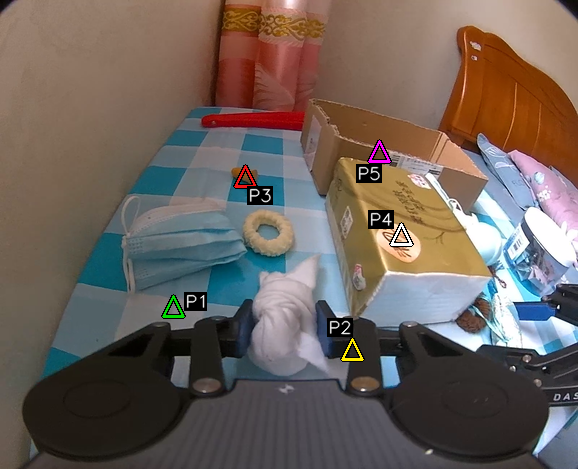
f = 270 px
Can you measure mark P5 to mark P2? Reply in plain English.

My estimate is 8.2 inches.

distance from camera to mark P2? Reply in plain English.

Its depth is about 3.0 inches.

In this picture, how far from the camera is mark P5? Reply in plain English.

Approximately 9.2 inches.

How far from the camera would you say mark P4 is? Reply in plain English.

That's 6.0 inches.

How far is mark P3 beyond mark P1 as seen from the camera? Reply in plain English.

Estimated 4.2 inches.

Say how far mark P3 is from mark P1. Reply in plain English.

6.1 inches or so.

